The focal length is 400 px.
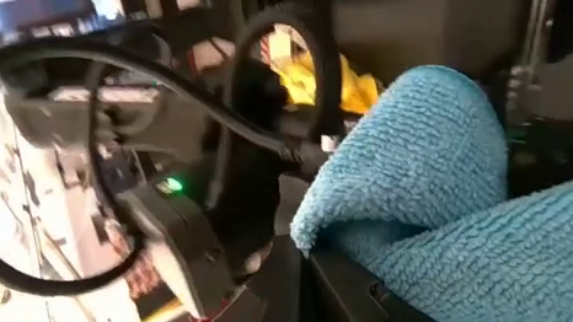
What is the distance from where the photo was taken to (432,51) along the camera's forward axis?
44.7 centimetres

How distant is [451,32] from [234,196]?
121 millimetres

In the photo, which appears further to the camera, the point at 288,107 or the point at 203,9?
the point at 203,9

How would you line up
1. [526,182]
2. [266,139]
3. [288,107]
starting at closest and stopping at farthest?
1. [526,182]
2. [266,139]
3. [288,107]

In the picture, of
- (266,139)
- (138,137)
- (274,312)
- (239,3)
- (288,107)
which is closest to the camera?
(274,312)

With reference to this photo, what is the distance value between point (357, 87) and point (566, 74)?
0.245 metres

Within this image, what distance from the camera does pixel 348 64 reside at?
593 millimetres

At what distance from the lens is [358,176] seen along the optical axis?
95 mm

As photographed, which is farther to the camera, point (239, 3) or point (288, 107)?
point (239, 3)

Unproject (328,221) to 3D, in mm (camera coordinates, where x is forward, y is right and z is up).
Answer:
(92, 10, -14)

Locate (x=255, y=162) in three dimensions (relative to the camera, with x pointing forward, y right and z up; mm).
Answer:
(205, -16, -1)

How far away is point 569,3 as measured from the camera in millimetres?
148

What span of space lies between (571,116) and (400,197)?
0.328 meters

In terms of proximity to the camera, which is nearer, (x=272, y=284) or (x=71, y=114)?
(x=272, y=284)

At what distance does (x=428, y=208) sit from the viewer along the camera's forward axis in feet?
0.307

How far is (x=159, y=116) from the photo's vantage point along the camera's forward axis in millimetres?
272

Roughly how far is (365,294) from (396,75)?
0.481m

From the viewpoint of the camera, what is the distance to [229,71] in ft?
0.761

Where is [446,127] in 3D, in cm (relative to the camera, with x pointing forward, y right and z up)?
(10.3, 4.1, 0.9)

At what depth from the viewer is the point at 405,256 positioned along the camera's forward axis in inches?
3.44

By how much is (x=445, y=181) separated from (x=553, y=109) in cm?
32.3

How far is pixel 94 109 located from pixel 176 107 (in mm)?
68

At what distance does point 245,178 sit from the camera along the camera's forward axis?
0.203 meters
